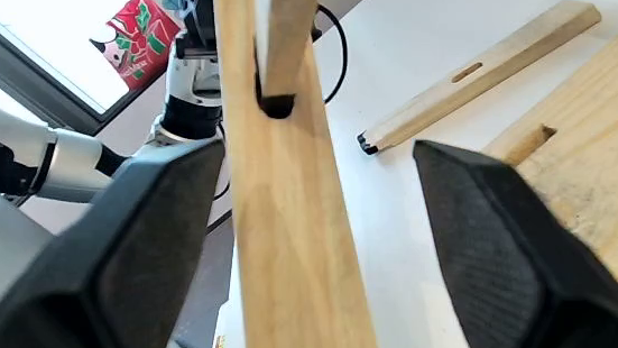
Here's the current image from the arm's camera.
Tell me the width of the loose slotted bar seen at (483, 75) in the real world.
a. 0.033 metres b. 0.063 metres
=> a.
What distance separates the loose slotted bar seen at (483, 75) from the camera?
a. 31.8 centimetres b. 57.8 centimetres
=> a.
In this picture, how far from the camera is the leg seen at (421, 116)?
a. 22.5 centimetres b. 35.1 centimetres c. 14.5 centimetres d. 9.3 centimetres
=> b.
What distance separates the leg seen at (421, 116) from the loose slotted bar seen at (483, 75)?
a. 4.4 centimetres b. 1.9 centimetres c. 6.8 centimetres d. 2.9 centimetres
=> c.
